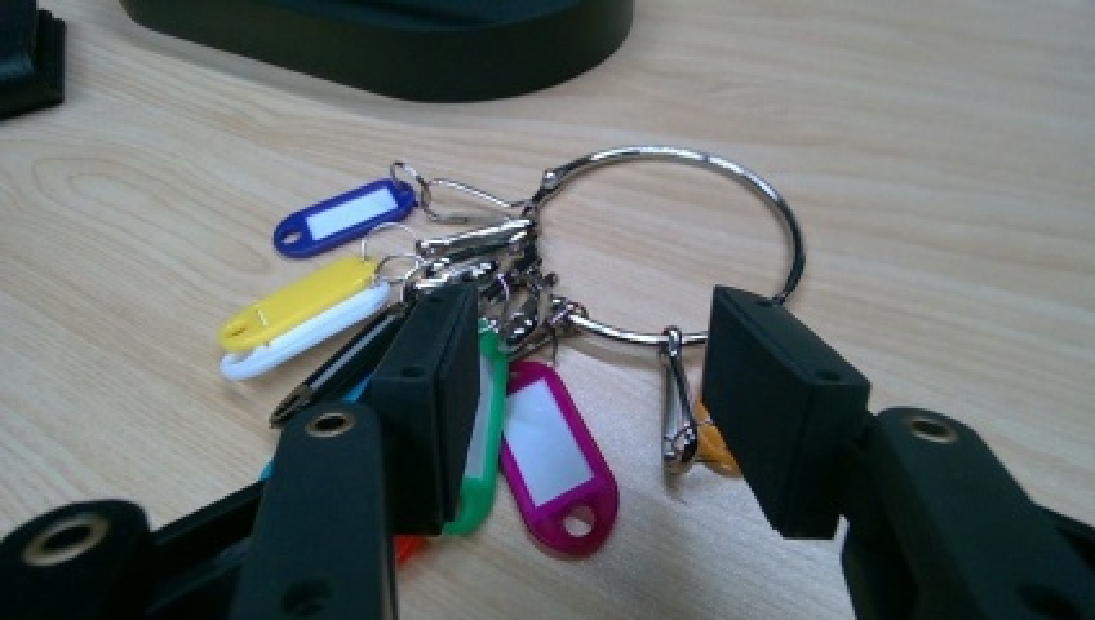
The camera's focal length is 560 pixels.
Q: If a marble started at the yellow tag at (313, 293) and rolled straight toward the right edge of the photo, would it cross the photo's centre line?
A: Yes.
Q: Moving a pointer rightward across the image, is the magenta tag at (556, 471) reached after the yellow tag at (313, 293)?
A: Yes.
